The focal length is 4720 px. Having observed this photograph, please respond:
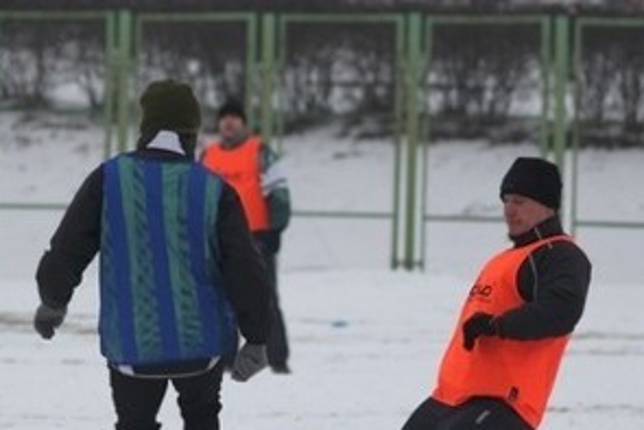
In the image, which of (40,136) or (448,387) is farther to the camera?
(40,136)

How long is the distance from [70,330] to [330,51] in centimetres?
2357

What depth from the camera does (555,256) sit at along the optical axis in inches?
631

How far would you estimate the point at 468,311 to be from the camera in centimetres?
1624

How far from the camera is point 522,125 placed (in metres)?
58.7

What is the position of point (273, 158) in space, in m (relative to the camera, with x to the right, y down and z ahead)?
(-0.31, -0.36, 30.15)

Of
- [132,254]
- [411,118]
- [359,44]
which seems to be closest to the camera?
[132,254]

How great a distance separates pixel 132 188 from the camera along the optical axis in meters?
15.3

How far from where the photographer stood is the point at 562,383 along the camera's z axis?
29.2 meters

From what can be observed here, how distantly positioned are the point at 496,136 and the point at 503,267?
42.0 meters

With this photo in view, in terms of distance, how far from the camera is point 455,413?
53.1ft

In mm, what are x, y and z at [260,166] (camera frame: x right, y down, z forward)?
(-387, -304, 29897)

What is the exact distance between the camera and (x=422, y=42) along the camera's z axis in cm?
5357

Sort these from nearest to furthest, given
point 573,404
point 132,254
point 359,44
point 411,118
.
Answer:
point 132,254
point 573,404
point 411,118
point 359,44

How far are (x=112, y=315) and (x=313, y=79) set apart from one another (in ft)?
143

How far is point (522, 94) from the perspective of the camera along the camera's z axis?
192ft

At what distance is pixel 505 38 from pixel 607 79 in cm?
143

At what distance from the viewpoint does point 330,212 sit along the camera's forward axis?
49578 millimetres

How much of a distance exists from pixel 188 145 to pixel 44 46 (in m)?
43.0

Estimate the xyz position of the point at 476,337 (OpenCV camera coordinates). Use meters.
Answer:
(0.51, 0.41, 15.68)

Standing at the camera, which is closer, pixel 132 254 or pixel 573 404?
pixel 132 254

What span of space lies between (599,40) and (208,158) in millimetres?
27434

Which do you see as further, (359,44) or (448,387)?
(359,44)
